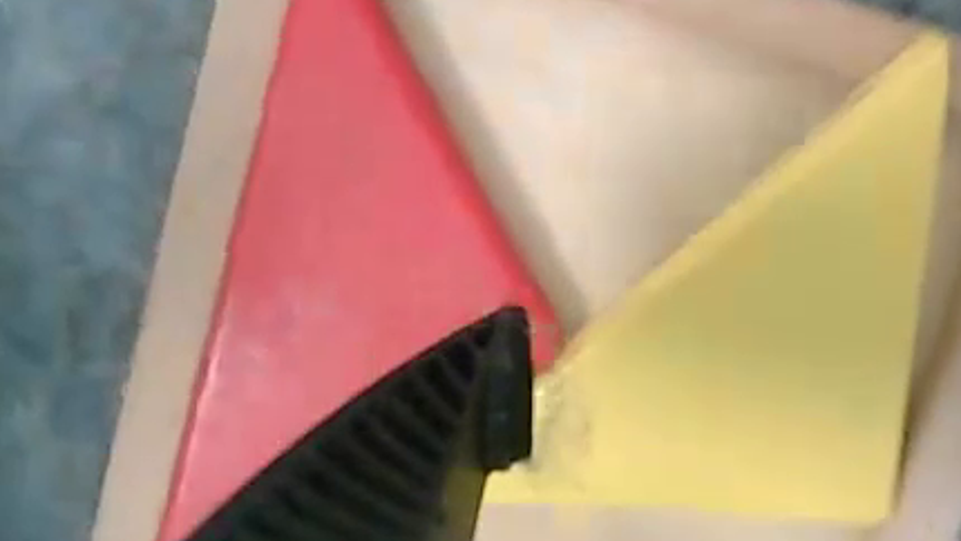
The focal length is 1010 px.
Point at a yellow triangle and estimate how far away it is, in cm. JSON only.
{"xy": [794, 318], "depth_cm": 13.6}
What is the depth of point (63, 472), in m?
0.159
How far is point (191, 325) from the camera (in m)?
0.152
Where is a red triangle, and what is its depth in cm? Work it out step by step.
Position in the image: (336, 262)
Endpoints: (232, 235), (555, 314)
Span in pixels = √((555 − 232)² + (314 − 235)²) = 333 px
Physical span ≈ 4.9 cm
Depth = focal length × physical span / span in pixels = 1010 × 4.9 / 333 = 14.9 cm
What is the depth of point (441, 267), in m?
0.148
